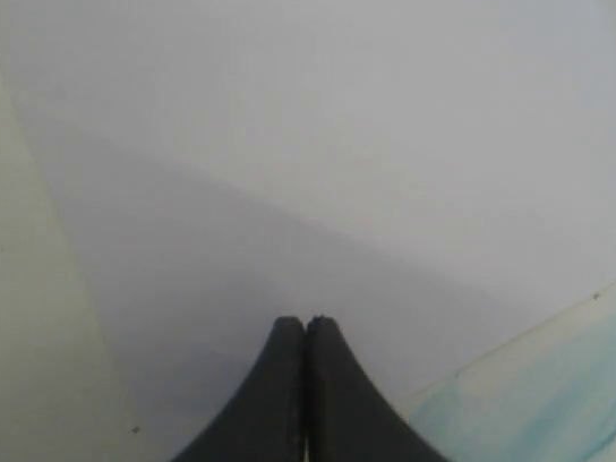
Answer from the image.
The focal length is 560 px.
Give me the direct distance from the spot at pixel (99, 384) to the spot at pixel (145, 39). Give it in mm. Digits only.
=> 88
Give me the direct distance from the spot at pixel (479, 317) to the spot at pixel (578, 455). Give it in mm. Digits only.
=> 42
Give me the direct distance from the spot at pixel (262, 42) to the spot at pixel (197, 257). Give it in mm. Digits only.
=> 65
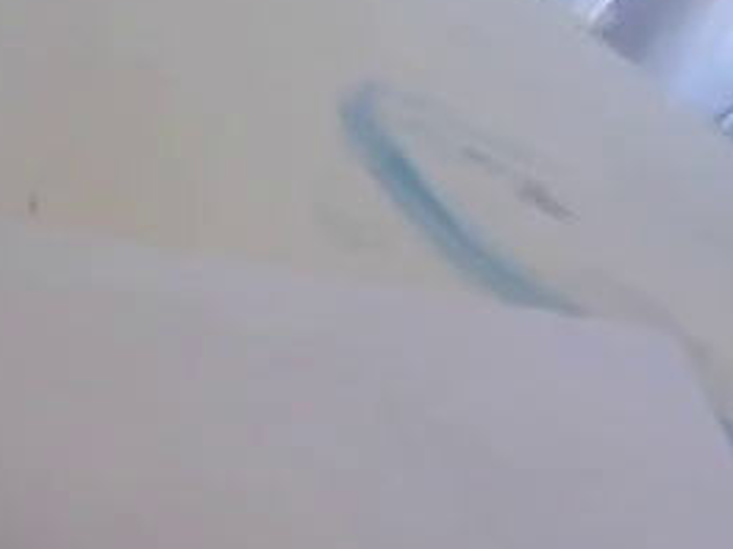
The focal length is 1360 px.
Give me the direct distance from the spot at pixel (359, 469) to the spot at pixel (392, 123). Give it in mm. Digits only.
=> 146
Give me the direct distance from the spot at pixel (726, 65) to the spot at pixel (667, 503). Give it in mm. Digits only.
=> 1131
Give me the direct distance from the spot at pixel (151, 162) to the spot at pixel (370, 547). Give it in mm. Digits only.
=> 116
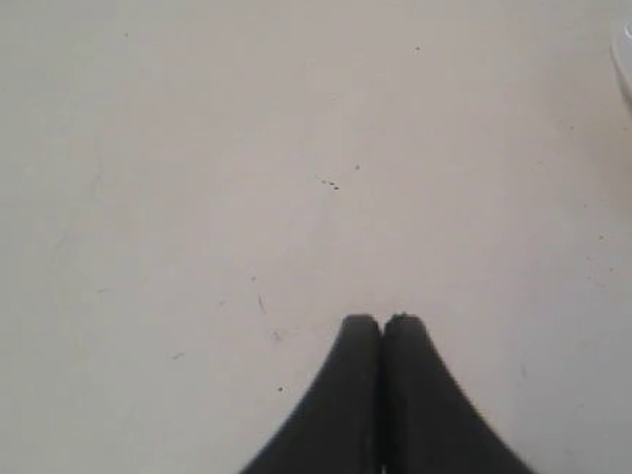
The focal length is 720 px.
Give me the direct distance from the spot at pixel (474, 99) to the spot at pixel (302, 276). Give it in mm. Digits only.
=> 133
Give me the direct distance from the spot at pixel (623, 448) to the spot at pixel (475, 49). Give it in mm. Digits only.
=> 217
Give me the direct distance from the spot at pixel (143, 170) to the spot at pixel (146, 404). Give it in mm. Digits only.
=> 110
